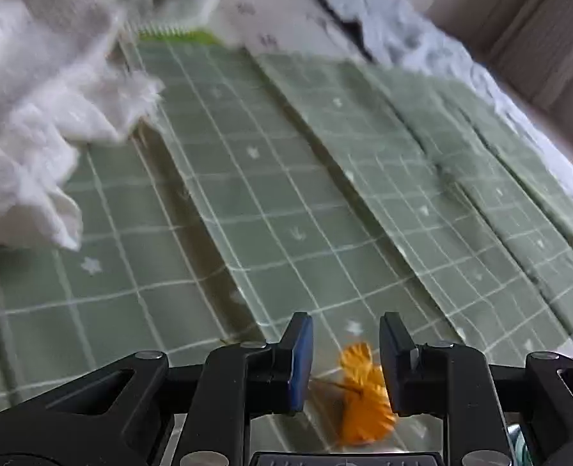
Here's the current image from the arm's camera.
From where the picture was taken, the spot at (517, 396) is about 9 cm away.
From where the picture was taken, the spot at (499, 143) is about 79 cm away.
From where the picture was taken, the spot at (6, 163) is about 23 cm away.
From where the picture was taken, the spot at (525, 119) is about 102 cm away.
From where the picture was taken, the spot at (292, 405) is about 10 cm away.
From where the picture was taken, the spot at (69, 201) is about 28 cm away.
